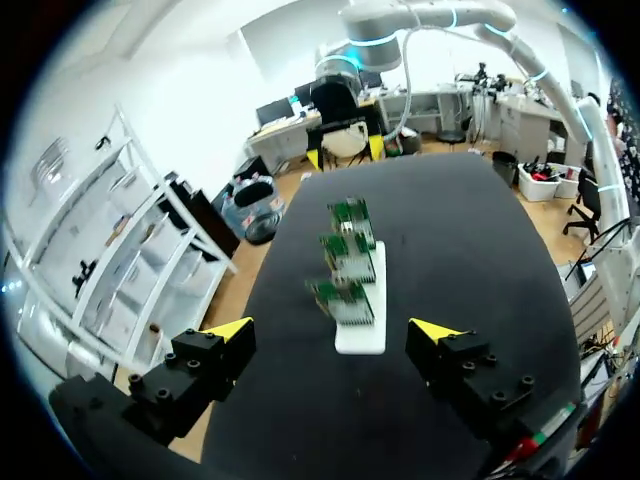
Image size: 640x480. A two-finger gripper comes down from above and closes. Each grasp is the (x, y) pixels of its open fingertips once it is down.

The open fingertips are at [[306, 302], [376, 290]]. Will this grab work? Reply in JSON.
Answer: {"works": true}

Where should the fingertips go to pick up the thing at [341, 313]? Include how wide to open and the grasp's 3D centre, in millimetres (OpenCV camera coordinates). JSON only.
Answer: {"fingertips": [[306, 300], [376, 290]], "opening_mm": 86, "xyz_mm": [12, 60, 240]}

